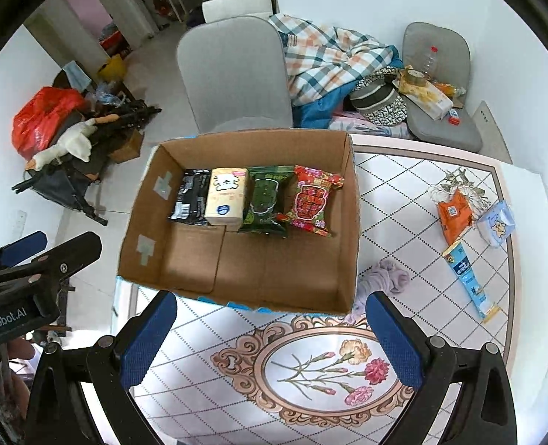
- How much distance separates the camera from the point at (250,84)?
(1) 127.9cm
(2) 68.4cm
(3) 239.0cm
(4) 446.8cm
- 2
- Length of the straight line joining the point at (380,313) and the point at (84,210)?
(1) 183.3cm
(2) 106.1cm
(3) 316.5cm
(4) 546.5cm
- 1
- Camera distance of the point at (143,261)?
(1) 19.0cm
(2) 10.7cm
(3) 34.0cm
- 3
